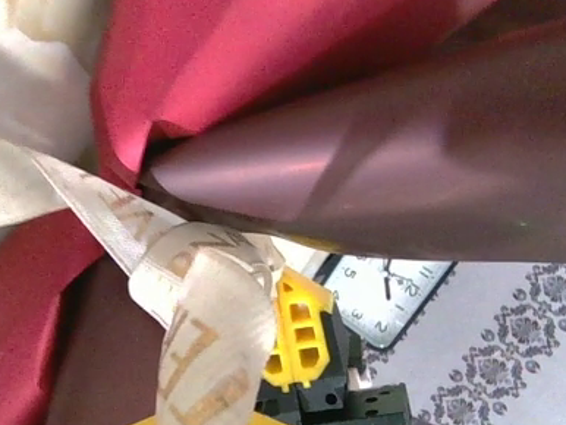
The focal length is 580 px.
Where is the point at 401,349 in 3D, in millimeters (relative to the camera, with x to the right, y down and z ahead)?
(141, 166, 719)

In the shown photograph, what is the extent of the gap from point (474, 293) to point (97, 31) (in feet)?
2.086

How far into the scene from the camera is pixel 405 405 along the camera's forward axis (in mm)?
297

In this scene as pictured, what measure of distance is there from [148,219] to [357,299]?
0.497 metres

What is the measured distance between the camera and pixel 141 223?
0.126 m

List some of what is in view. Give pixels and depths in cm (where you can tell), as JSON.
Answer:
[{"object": "clock", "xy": [387, 299], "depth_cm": 59.6}, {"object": "ribbon", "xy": [211, 365]}]

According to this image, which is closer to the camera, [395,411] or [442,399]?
[395,411]

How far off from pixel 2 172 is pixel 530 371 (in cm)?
67.8

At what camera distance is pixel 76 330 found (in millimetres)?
147

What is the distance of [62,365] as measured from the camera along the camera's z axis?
14.5 centimetres

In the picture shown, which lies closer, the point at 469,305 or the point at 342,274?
the point at 342,274

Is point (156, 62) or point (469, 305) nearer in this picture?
point (156, 62)

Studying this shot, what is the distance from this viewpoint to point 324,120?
0.113m

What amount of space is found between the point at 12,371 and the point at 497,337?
0.650 meters

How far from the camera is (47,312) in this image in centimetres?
14.5

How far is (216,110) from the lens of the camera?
0.126 meters

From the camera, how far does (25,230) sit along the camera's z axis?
161 millimetres

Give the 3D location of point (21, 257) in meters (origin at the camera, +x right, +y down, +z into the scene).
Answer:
(-0.074, 0.013, 0.156)
